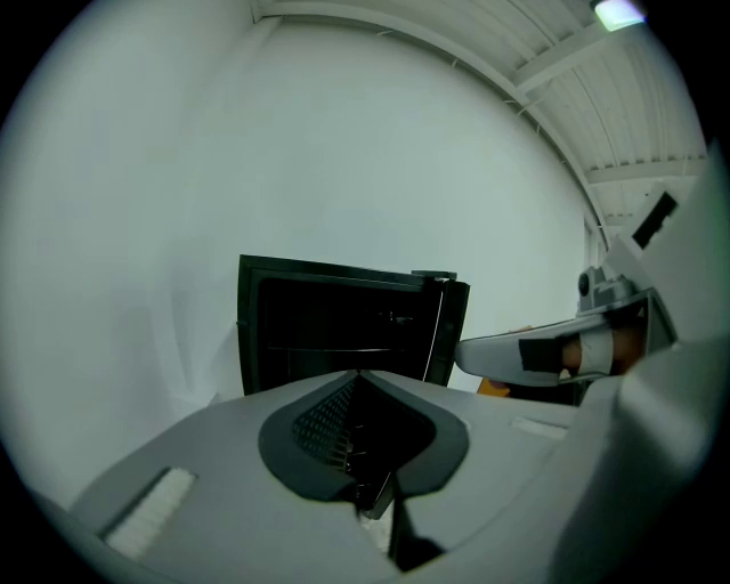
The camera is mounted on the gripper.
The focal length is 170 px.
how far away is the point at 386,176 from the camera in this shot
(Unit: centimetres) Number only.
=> 65.0
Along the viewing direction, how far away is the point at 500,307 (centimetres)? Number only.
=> 89.8
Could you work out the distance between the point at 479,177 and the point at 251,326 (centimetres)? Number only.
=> 121.0
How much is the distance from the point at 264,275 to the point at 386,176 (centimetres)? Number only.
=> 66.3
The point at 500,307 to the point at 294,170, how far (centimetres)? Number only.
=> 129.2
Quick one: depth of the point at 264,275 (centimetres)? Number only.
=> 24.6
